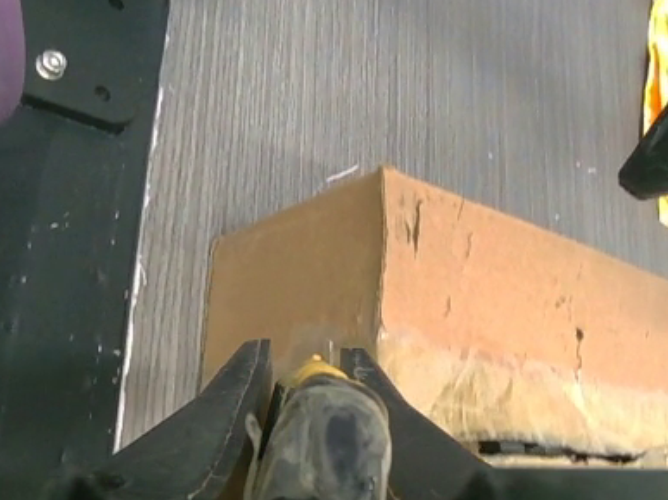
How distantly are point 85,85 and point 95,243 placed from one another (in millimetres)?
60

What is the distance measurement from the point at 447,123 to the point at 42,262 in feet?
0.824

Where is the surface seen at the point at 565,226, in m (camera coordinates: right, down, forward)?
(0.157, -0.015, 0.464)

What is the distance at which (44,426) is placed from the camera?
22.8cm

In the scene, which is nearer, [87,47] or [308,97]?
[87,47]

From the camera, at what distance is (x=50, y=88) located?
0.247 meters

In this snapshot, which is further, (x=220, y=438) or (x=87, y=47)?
(x=87, y=47)

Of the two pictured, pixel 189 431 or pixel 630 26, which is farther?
pixel 630 26

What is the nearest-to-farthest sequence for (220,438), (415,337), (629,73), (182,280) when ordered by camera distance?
(220,438) → (415,337) → (182,280) → (629,73)

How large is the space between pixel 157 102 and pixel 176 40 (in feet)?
0.105

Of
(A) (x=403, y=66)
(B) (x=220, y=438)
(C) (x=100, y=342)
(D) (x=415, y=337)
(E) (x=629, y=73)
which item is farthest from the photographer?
(E) (x=629, y=73)

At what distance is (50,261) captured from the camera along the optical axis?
0.241 m

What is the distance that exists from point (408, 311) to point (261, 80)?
16.3 centimetres

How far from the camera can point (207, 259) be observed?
0.930 ft

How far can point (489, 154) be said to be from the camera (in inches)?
16.73

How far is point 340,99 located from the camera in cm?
35.1

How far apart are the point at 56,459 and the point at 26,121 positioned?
0.400 ft

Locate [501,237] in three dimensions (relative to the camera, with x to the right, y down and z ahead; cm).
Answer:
(5.9, -0.4, 24.2)

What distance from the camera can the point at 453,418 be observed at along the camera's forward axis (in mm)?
208

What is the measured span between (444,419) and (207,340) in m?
0.111

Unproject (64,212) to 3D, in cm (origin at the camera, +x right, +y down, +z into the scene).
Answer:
(-10.0, -1.4, 24.7)

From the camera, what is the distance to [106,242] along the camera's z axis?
0.256 metres

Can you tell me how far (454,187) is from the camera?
0.396m
